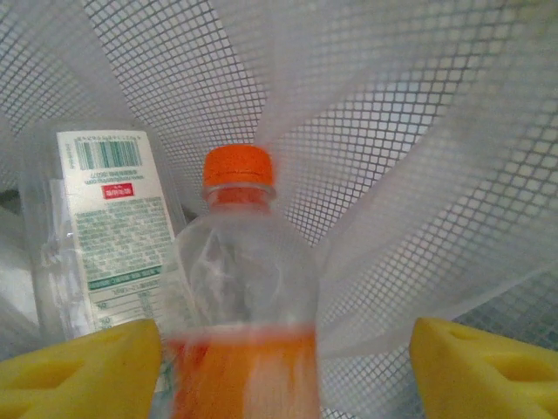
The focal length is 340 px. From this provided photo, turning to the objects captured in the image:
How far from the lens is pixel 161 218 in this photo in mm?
152

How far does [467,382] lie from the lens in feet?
0.221

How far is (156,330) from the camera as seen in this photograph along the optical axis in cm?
9.4

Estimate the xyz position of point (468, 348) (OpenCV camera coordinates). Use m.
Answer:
(0.040, 0.030, 0.072)

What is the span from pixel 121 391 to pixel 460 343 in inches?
2.94

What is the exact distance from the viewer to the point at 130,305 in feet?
0.452

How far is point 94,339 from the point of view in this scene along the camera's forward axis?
7.9 centimetres

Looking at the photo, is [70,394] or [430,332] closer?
[70,394]

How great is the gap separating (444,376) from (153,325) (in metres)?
0.072

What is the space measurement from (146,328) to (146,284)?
6.0cm

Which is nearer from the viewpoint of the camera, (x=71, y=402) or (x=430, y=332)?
(x=71, y=402)

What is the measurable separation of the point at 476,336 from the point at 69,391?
0.084 m

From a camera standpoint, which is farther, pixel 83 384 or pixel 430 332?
pixel 430 332

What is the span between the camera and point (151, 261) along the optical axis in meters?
0.145

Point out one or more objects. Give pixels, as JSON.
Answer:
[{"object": "white label", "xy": [105, 219]}, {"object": "orange cap", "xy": [238, 166]}]

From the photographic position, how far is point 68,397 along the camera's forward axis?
2.27 inches

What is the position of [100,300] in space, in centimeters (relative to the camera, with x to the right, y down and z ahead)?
(-7.0, 3.6, 13.4)

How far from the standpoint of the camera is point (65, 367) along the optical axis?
72 mm
